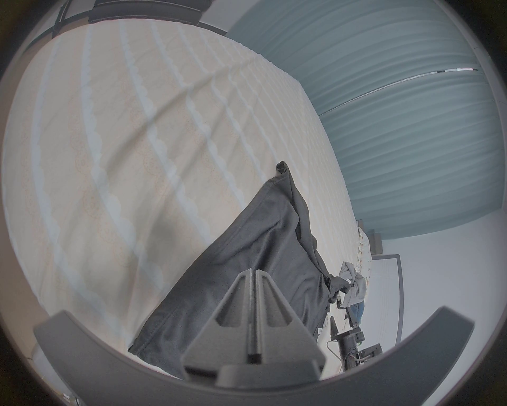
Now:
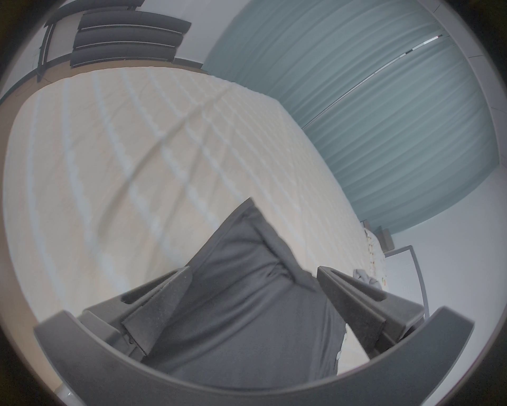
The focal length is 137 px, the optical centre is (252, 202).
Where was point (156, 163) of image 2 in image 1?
[180, 112]
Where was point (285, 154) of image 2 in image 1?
[301, 135]
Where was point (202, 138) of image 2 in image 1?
[226, 99]
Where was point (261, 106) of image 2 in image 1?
[283, 84]
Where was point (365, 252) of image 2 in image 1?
[354, 249]
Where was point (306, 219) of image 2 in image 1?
[312, 201]
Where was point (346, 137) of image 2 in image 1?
[359, 134]
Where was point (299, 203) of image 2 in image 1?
[307, 184]
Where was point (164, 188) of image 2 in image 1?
[185, 137]
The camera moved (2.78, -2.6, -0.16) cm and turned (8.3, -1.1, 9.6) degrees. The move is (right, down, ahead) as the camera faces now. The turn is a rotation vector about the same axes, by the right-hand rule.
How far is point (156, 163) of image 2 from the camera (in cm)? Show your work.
In image 1: (180, 112)
Lens distortion: too large to triangulate
Estimated depth ≈ 17.8 cm
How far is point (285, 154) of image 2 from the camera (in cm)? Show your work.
In image 1: (301, 135)
Lens distortion: too large to triangulate
Estimated depth ≈ 50.2 cm
